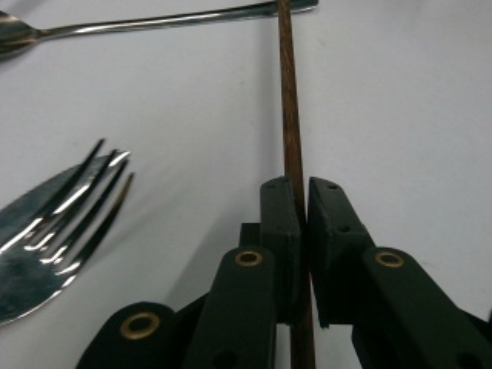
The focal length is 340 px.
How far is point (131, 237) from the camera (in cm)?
11.7
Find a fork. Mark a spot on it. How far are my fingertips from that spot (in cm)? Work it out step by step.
Where the fingertips would meet: at (297, 206), depth ≈ 11.4 cm
Fork: at (23, 275), depth ≈ 10.4 cm
Forward = object depth − fingertip depth = 10.4 − 11.4 = -1.0 cm
Right of the fingertips ≈ -8.7 cm
Down from the fingertips ≈ 2.2 cm
Total distance = √(forward² + right² + down²) = √((-1.0)² + (-8.7)² + 2.2²) = 9.0 cm
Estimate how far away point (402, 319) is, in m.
0.053
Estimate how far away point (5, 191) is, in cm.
11.8
